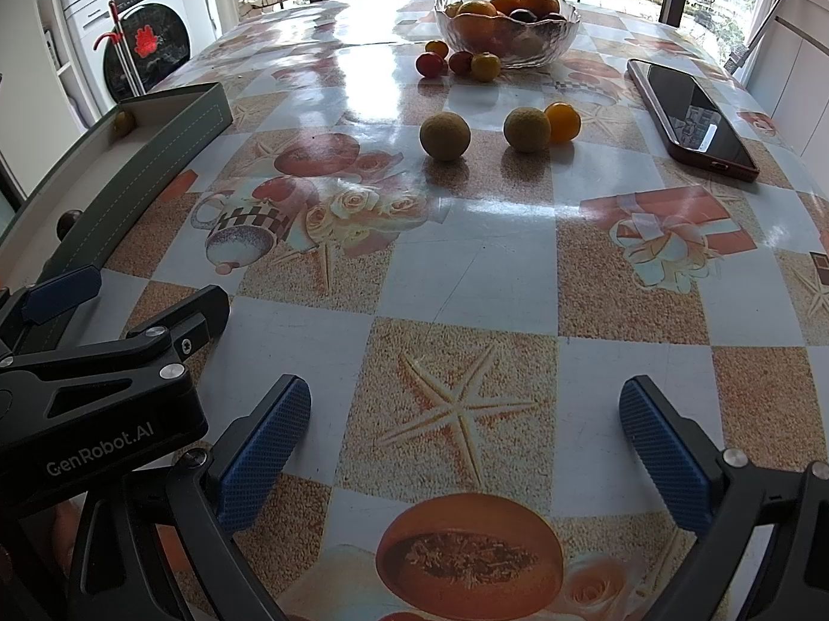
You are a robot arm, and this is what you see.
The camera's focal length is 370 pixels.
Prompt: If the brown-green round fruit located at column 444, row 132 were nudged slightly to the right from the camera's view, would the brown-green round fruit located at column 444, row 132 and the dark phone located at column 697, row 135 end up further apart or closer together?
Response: Closer together.

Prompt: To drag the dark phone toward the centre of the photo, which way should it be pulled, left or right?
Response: Left.

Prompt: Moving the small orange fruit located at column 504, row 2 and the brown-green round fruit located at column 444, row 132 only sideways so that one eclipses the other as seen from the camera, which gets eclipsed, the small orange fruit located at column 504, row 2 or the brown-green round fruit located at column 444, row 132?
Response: The small orange fruit.

